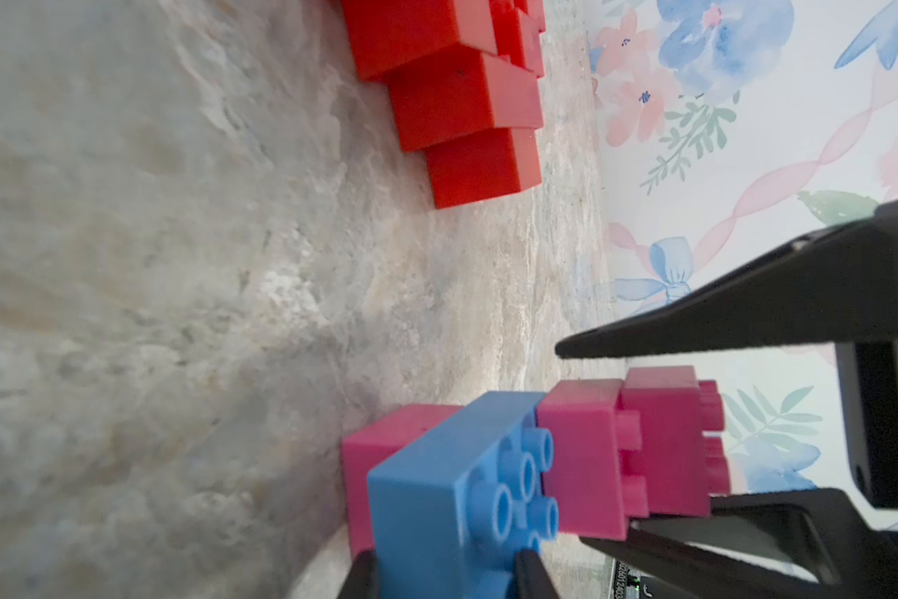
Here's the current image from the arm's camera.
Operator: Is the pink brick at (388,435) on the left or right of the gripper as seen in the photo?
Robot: left
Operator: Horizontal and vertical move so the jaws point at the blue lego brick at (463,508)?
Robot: right: 0.3 cm and up: 2.1 cm
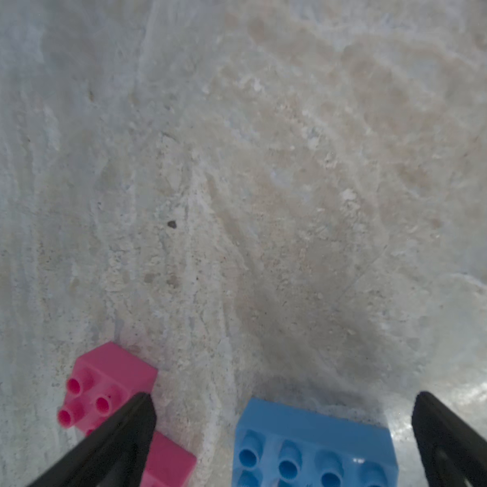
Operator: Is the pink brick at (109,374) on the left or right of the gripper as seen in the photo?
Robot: left
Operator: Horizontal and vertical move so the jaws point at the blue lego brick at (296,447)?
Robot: right: 0.5 cm and down: 2.8 cm
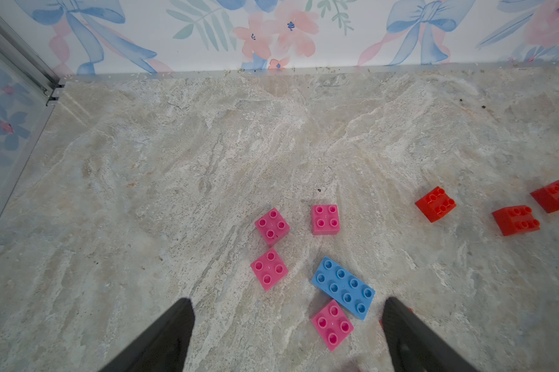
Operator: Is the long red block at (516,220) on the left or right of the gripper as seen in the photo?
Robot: right
